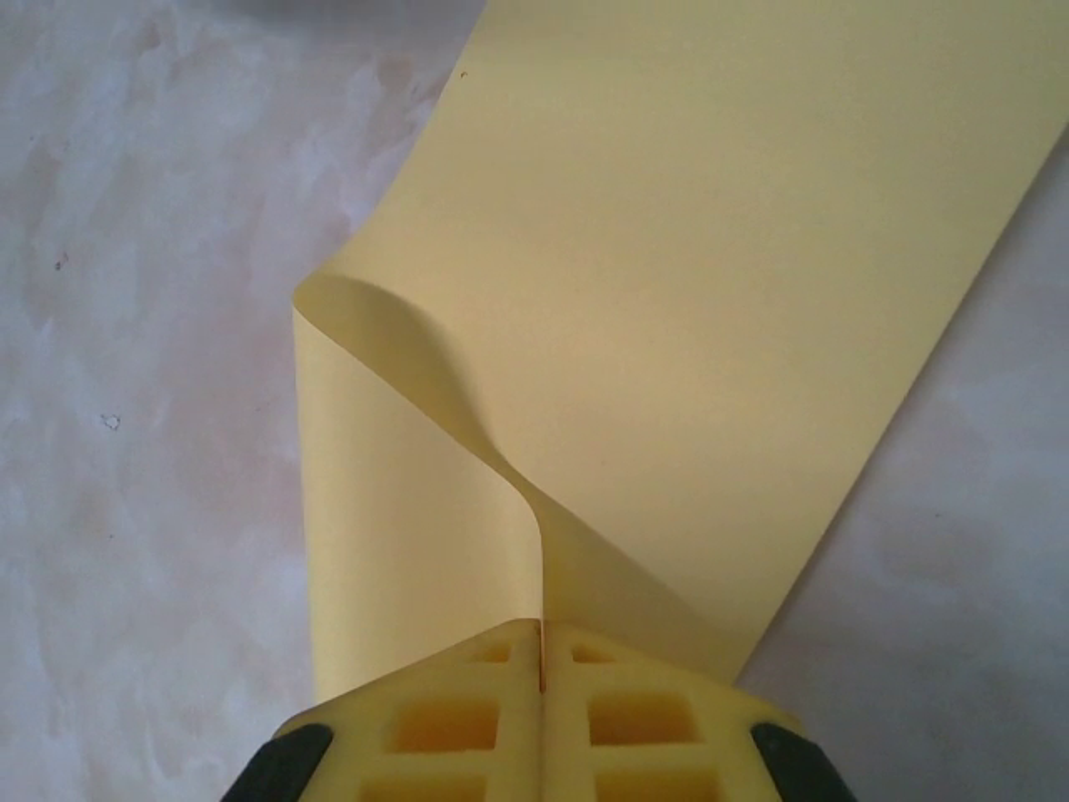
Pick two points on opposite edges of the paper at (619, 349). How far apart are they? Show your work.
Real size ≈ 9.9 cm
Opposite edges: (298, 349), (931, 349)
Size in the image = 931 - 298 = 633 px
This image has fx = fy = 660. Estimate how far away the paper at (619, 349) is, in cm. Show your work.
Distance = focal length * real size / size in the image = 660 * 9.9 / 633 = 10.3 cm
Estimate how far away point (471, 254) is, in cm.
11.5
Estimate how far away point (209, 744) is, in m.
0.12
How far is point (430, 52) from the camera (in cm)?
13.2
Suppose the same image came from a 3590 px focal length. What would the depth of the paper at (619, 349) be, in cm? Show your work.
Distance = focal length * real size / size in the image = 3590 * 9.9 / 633 = 56.1 cm
